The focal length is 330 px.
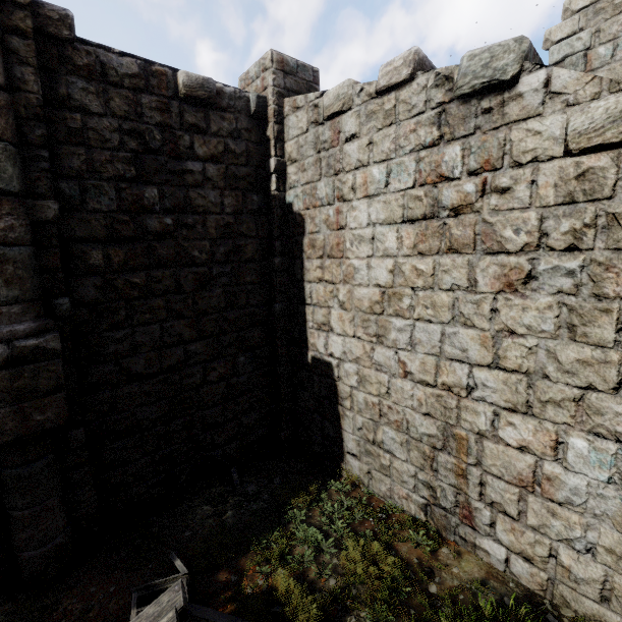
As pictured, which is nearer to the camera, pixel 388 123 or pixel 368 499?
pixel 388 123

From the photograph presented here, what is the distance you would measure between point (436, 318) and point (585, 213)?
6.44 feet

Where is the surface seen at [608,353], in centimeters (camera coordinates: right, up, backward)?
(297, -42, -329)

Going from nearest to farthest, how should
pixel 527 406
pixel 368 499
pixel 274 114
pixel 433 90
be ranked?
pixel 527 406, pixel 433 90, pixel 368 499, pixel 274 114

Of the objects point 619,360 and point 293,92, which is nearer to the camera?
point 619,360

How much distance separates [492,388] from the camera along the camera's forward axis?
414 centimetres

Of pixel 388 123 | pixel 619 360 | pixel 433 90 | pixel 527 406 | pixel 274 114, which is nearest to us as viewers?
pixel 619 360

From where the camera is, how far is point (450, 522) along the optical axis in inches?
192

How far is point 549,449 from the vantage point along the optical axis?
3768mm

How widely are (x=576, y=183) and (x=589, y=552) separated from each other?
3.94m

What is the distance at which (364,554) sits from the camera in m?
4.71

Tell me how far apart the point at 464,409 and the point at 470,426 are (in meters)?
0.22

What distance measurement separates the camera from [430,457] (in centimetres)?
498

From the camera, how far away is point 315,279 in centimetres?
645

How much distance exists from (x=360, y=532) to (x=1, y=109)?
24.6 feet

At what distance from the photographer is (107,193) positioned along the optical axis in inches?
200

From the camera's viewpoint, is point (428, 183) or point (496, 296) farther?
point (428, 183)

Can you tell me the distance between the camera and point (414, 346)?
491cm

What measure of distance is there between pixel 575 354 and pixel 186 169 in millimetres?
6309

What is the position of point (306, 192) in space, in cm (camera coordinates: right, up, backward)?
(-8, 231, -636)

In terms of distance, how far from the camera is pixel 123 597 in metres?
4.32

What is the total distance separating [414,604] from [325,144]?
22.7ft

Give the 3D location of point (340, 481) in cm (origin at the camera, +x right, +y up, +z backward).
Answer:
(59, -338, -650)
